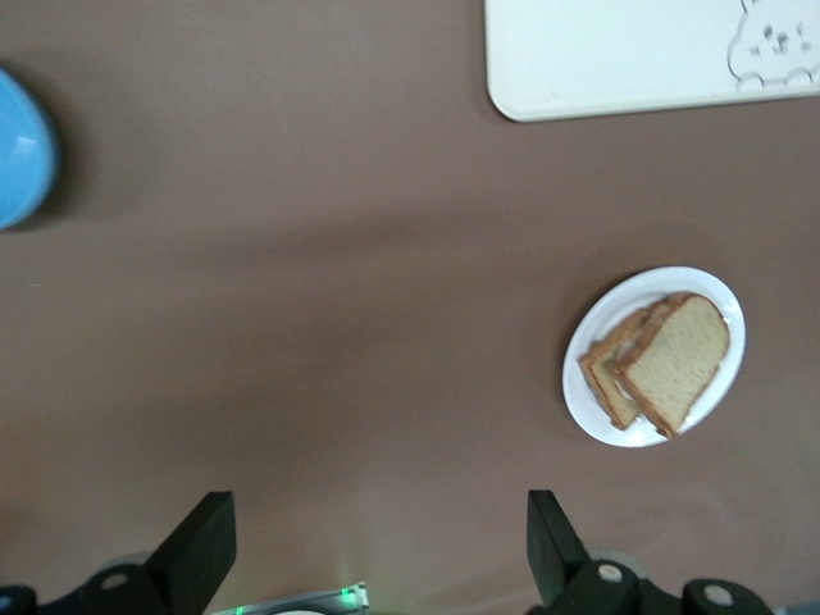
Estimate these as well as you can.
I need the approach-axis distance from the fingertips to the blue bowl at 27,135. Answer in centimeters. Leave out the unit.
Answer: 24.2
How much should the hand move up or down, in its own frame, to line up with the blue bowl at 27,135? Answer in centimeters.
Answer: up 18.3
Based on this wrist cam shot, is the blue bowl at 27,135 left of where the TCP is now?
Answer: Yes
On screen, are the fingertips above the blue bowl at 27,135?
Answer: No
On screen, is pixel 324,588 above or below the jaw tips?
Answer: Below
